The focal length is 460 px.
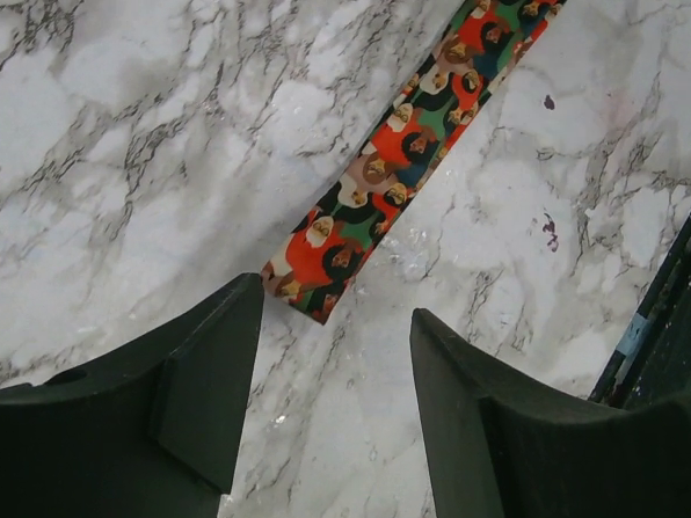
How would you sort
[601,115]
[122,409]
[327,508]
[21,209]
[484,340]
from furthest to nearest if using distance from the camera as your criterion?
[601,115] → [484,340] → [327,508] → [21,209] → [122,409]

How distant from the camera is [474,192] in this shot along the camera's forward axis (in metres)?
0.273

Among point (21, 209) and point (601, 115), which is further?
point (601, 115)

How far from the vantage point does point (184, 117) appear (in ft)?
0.742

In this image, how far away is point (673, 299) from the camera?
0.326 meters

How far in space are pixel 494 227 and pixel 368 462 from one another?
15.7cm

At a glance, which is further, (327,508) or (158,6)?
(327,508)

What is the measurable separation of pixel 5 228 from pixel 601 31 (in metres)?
0.365

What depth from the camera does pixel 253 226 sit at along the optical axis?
0.775ft

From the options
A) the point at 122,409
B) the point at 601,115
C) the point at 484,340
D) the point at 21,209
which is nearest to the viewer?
the point at 122,409

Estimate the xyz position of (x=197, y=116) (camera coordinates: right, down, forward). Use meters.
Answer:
(-0.074, -0.072, 0.228)

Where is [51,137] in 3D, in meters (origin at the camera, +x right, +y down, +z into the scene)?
(-0.136, -0.057, 0.210)

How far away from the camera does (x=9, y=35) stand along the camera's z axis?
0.205 meters

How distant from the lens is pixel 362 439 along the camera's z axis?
254 mm

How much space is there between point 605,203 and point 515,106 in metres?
0.092

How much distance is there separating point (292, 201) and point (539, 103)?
0.171 meters

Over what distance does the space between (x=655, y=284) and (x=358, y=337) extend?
0.224m

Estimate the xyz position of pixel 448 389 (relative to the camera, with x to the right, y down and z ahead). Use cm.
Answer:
(2.2, 2.9, 9.9)

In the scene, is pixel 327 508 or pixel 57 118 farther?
pixel 327 508

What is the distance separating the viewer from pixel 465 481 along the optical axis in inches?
3.33

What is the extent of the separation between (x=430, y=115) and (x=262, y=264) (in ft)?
0.399

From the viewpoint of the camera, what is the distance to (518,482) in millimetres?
61

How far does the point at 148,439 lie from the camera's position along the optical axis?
2.97 inches
